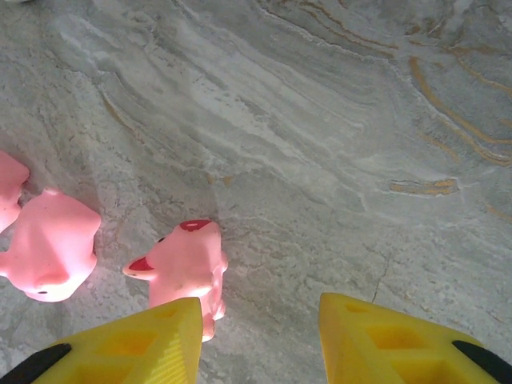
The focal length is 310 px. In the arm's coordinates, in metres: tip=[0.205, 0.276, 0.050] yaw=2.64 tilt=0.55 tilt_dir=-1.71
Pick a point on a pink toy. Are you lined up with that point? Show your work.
Pink toy: pixel (186, 264)
Spot straight below the gripper: (278, 284)
Offset right in the image ≈ -0.029 m
Offset up in the image ≈ 0.011 m
Image right, in the arm's axes = (cos(yaw), sin(yaw)) = (cos(2.64), sin(2.64)) = (-0.877, 0.481)
Image up, in the arm's axes = (-sin(yaw), cos(yaw)) = (-0.481, -0.877)
Move = offset right × image right + offset up × image up = -0.029 × (-0.877, 0.481) + 0.011 × (-0.481, -0.877) = (0.020, -0.024) m
Target = tip + move = (0.205, 0.276) + (0.020, -0.024) = (0.225, 0.252) m
Length of the move = √(0.020² + (-0.024)²) = 0.031 m
Lined up (within 0.02 m)? 0.031 ≥ 0.02, so no
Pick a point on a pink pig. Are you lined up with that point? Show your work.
Pink pig: pixel (14, 174)
Spot straight below the gripper: (278, 284)
Offset right in the image ≈ -0.118 m
Offset up in the image ≈ 0.049 m
Image right, in the arm's axes = (cos(yaw), sin(yaw)) = (cos(2.64), sin(2.64)) = (-0.877, 0.481)
Image up, in the arm's axes = (-sin(yaw), cos(yaw)) = (-0.481, -0.877)
Move = offset right × image right + offset up × image up = -0.118 × (-0.877, 0.481) + 0.049 × (-0.481, -0.877) = (0.080, -0.100) m
Target = tip + move = (0.205, 0.276) + (0.080, -0.100) = (0.285, 0.176) m
Length of the move = √(0.080² + (-0.100)²) = 0.128 m
Lined up (within 0.02 m)? 0.128 ≥ 0.02, so no
